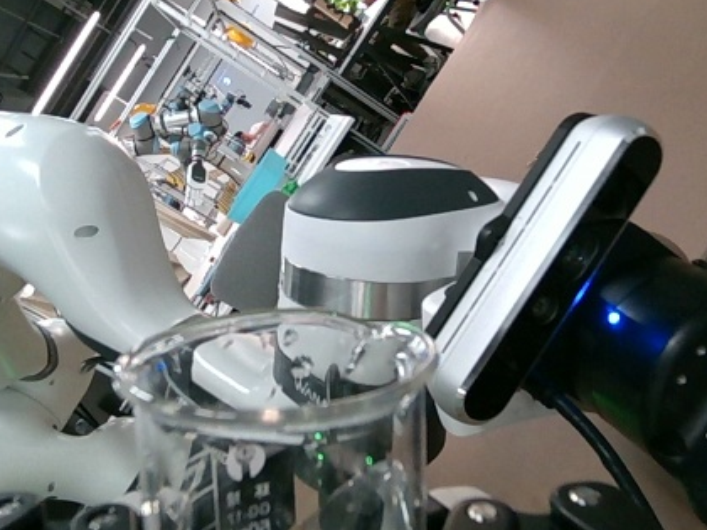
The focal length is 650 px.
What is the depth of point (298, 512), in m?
0.096
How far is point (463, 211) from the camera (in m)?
0.257
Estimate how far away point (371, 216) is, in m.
0.261
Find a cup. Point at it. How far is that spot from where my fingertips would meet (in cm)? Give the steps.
Where the fingertips would meet: pixel (310, 450), depth ≈ 16.4 cm
Cup: pixel (280, 419), depth ≈ 9.5 cm
Forward = object depth - fingertip depth = 9.5 - 16.4 = -6.9 cm
Right of the fingertips ≈ 0.0 cm
Down from the fingertips ≈ -2.9 cm
Straight-line distance = √(forward² + right² + down²) = √((-6.9)² + 0.0² + (-2.9)²) = 7.5 cm
